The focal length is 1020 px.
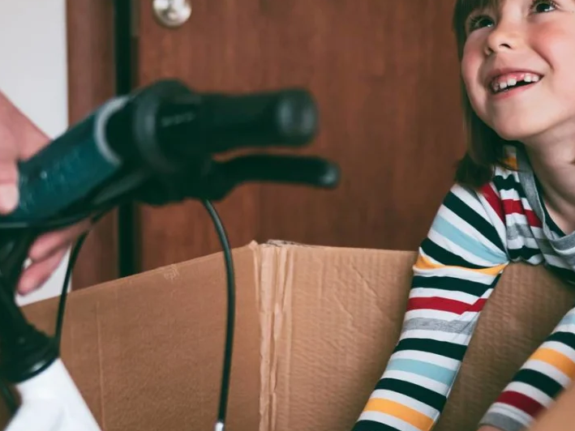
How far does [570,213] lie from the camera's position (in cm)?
94

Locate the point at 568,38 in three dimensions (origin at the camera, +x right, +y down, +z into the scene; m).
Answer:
(0.25, -0.16, 0.92)

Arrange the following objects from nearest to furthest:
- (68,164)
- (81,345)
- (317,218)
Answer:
(68,164) < (81,345) < (317,218)

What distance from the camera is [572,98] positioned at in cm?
90

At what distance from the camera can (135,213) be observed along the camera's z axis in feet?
5.26

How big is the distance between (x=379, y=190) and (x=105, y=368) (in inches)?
47.2

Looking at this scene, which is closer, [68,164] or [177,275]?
[68,164]

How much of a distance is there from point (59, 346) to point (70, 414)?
0.27 ft

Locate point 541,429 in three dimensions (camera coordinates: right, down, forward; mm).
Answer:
(91, 77, 372)

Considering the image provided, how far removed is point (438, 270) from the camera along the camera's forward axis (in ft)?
2.77

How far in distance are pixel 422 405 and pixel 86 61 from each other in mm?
1007

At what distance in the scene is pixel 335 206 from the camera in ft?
5.77

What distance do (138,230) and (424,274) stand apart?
82 cm

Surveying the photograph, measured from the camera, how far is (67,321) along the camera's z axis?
1.94ft

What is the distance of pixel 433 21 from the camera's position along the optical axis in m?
1.80

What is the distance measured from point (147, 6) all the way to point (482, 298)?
2.89 ft

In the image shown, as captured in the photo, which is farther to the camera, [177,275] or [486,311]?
[486,311]

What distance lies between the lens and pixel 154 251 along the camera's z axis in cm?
159

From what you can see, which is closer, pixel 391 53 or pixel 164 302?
pixel 164 302

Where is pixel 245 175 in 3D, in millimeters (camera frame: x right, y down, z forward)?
(-15, -14, 366)

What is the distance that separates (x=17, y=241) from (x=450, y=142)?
4.80 feet

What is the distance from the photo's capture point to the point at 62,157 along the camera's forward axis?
39 cm

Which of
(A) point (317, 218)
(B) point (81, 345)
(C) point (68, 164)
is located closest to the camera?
(C) point (68, 164)
